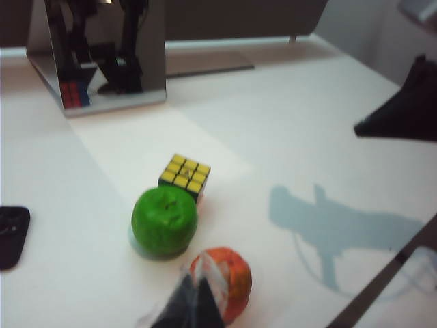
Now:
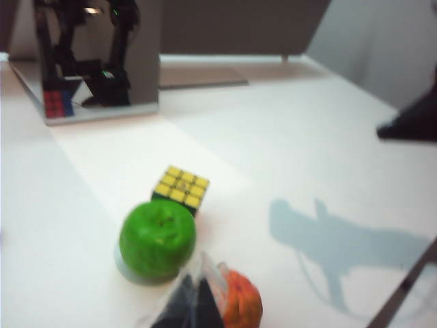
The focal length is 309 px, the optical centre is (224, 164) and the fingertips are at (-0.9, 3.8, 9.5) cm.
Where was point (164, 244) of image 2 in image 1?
[168, 225]
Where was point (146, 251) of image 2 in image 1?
[154, 230]
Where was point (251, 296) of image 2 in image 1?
[242, 269]
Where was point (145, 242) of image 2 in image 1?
[152, 222]
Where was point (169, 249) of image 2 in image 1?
[173, 229]
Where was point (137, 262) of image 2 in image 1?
[146, 240]
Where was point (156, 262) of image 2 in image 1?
[163, 240]
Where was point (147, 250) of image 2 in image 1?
[155, 229]
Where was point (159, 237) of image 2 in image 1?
[164, 219]
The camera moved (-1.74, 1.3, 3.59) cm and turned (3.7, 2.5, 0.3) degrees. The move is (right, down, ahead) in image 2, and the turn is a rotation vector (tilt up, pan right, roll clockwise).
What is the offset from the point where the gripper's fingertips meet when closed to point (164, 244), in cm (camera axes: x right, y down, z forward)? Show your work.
Match in image 1: (168, 225)
Lens distortion: small, but the parallax is too slight for a reliable depth
Depth ≈ 29.4 cm
Right of the camera = (x - centre x) * depth / focal length = (164 - 224) * 29.4 / 309 = -5.7 cm
Down from the camera = (y - centre y) * depth / focal length = (244 - 164) * 29.4 / 309 = 7.6 cm
From the fingertips = (right, down, depth) - fingertips = (-5.7, 7.6, 29.4) - (-0.9, 3.8, 9.5) = (-4.8, 3.8, 19.9) cm
Would closing now pinch that exact spot? no
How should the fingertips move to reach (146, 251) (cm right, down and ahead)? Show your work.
Match in image 1: (154, 230)
Lens distortion: small
Without the rotation = (154, 230) rotated by (-3.7, -2.5, -0.3) degrees = (139, 252)
Disparity in x = 139 - 146 = -7 px, too small to triangulate
Depth ≈ 29.4 cm
Right of the camera = (x - centre x) * depth / focal length = (146 - 224) * 29.4 / 309 = -7.4 cm
Down from the camera = (y - centre y) * depth / focal length = (251 - 164) * 29.4 / 309 = 8.3 cm
From the fingertips = (right, down, depth) - fingertips = (-7.4, 8.3, 29.4) - (-0.9, 3.8, 9.5) = (-6.5, 4.5, 19.9) cm
Would closing now pinch that exact spot? no
